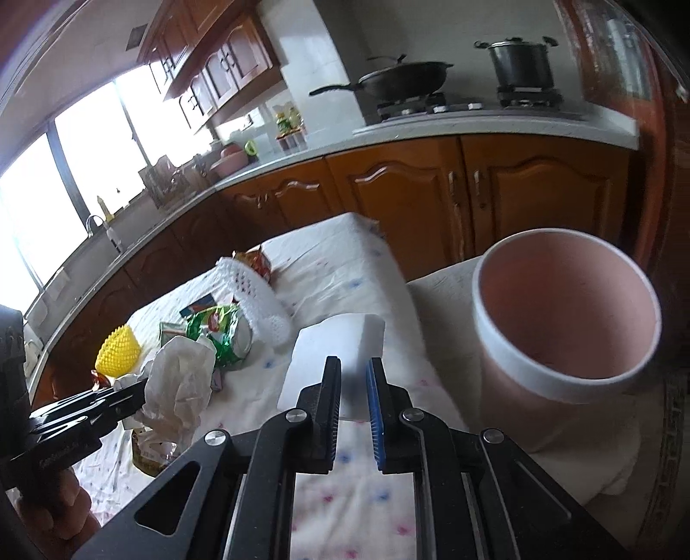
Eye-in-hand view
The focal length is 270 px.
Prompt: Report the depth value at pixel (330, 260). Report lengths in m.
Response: 0.374 m

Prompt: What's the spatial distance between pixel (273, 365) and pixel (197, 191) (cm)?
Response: 183.4 cm

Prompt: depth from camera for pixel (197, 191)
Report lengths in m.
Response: 1.563 m

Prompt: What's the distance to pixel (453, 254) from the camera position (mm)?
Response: 799 mm

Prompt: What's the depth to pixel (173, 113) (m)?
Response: 1.429 m

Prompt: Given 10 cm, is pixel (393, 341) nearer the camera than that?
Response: nope

